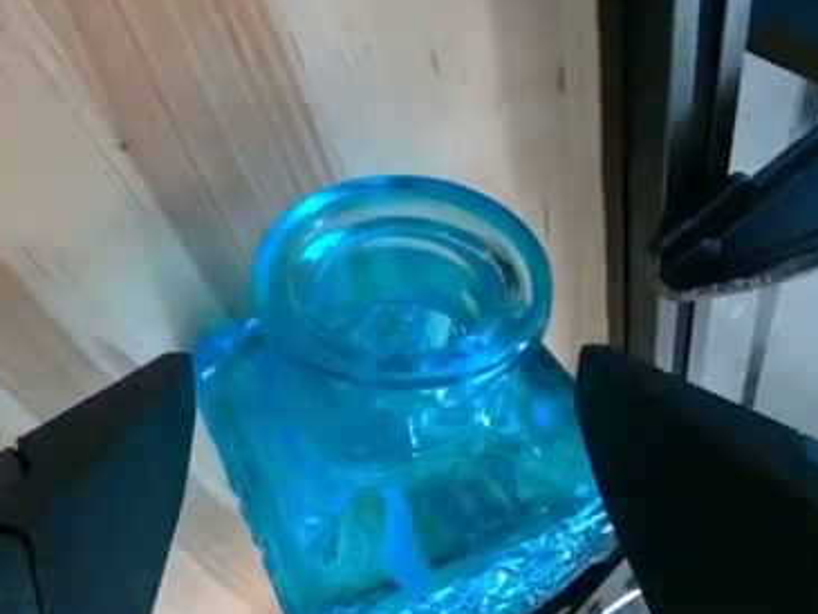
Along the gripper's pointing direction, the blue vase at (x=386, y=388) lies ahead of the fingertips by 1.0 centimeters.
